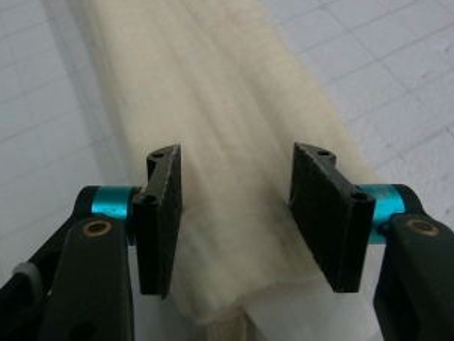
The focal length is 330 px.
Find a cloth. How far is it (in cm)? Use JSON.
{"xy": [211, 89], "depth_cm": 13.8}
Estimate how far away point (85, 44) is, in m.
0.15
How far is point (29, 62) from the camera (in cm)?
15.0
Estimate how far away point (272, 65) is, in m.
0.14
